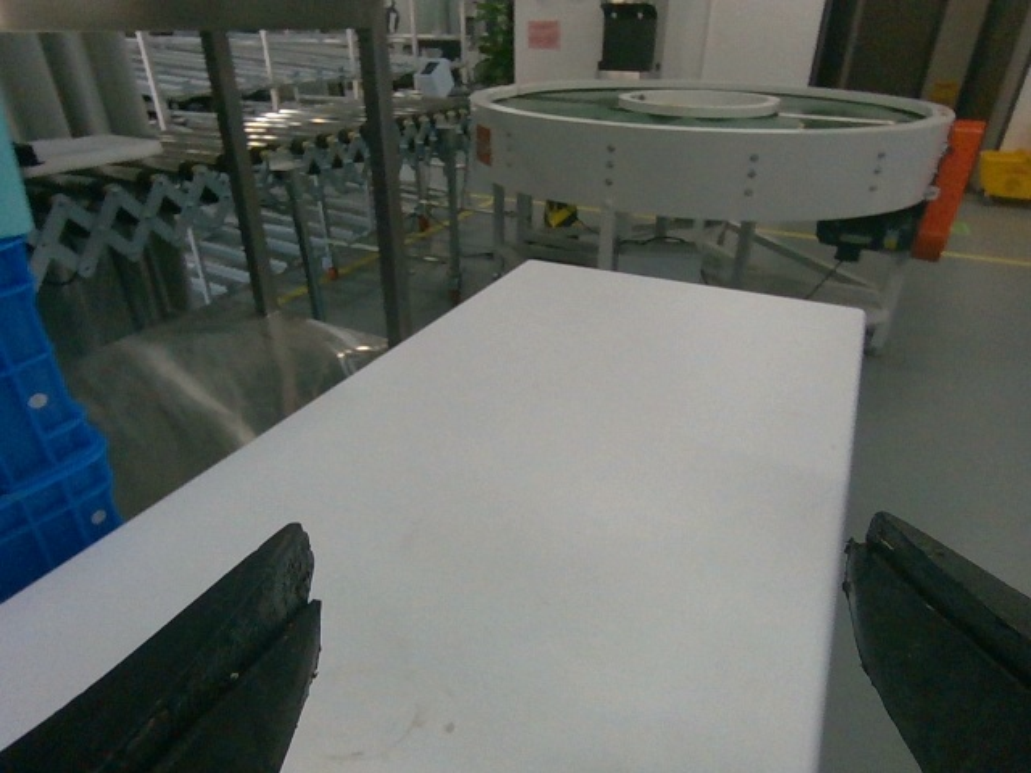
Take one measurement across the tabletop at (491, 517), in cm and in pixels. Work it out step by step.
Physical span ≈ 54.7 cm
Edges: (137, 517), (844, 517)
Span in the image = 844 - 137 = 707 px
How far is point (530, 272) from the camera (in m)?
0.99
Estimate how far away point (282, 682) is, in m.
0.09
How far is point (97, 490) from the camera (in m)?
0.49
